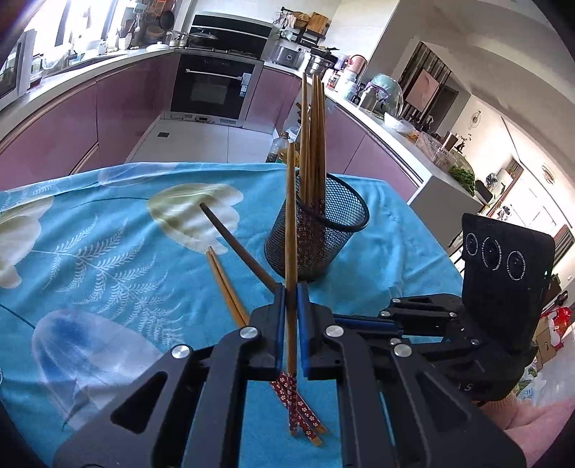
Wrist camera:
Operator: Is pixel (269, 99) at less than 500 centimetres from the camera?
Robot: yes
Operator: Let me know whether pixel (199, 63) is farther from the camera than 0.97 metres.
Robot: yes
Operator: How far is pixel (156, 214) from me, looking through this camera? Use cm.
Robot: 23.6 centimetres
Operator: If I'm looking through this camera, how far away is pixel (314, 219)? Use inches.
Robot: 7.4 inches
